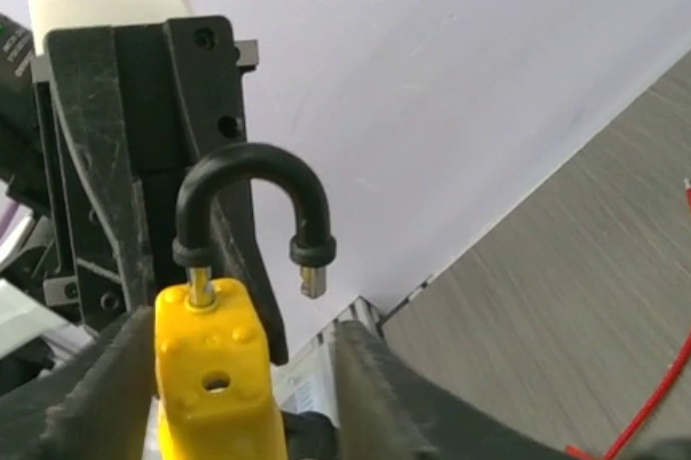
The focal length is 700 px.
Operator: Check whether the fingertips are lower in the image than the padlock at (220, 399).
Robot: no
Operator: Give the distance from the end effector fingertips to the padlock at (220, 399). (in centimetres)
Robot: 1.6cm
